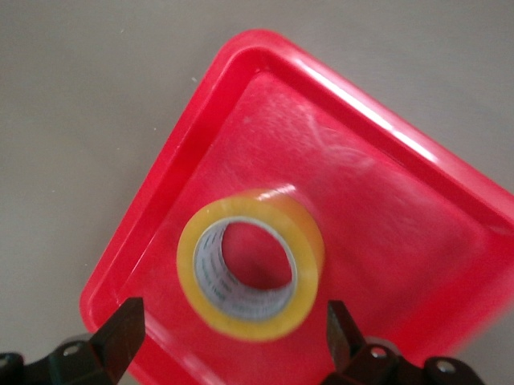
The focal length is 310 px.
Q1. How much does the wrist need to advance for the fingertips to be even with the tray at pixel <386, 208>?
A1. About 8.0 centimetres.

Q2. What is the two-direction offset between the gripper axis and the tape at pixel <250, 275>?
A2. 0.5 centimetres right and 3.0 centimetres down.

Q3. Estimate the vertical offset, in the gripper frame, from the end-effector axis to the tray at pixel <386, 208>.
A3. 3.9 centimetres up.

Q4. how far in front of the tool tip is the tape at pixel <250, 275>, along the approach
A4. About 12.0 centimetres.

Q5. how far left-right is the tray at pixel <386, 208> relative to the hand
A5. 11.0 centimetres right.

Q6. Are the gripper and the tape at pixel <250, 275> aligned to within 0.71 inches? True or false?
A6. False.

